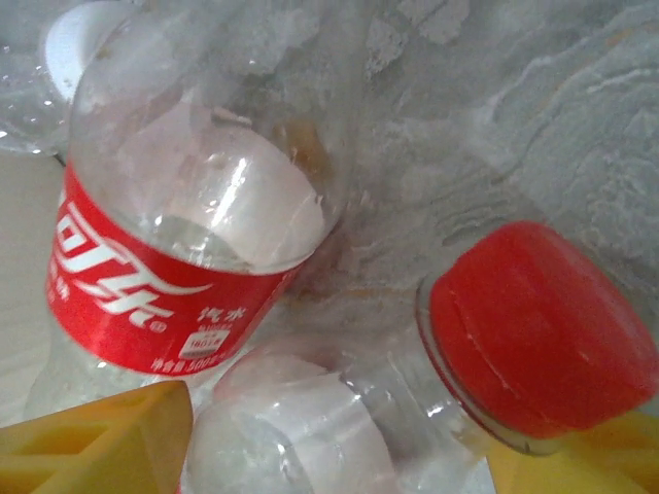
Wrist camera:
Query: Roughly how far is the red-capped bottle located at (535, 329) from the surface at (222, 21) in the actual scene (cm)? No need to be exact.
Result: Roughly 13 cm.
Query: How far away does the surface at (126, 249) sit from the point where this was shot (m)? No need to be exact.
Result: That's 0.08 m.
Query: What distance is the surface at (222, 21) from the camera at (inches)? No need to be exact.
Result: The camera is 5 in from the surface at (222, 21).
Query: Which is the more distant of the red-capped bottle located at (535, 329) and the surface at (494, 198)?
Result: It would be the surface at (494, 198).
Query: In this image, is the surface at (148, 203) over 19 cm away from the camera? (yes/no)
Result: no
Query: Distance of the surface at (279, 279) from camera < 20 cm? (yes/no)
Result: yes
